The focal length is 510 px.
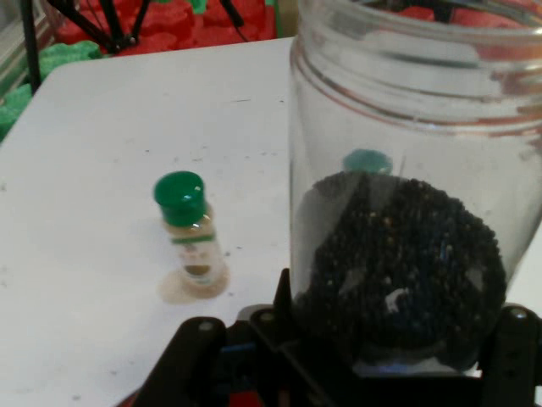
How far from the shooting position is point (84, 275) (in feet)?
1.473

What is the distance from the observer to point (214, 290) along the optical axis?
408 millimetres

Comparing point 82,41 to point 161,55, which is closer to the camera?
point 161,55

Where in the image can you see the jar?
[406, 194]

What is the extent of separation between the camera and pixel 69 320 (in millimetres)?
414

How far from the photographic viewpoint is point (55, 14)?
1.060 meters

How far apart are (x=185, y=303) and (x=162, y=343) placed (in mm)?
38

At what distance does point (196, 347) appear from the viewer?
0.121 metres

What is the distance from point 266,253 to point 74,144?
0.311 metres

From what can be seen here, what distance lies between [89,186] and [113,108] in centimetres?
16.2

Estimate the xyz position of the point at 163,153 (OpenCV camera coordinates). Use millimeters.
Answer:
(-122, -55, 575)

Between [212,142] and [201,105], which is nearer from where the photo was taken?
[212,142]

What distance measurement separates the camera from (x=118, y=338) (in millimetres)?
394

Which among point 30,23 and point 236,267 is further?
point 30,23

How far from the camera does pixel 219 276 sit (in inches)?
15.92

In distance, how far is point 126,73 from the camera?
74.5cm

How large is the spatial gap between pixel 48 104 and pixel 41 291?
0.348 meters

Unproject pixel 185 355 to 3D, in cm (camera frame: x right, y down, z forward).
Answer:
(-1.9, 3.5, 11.7)
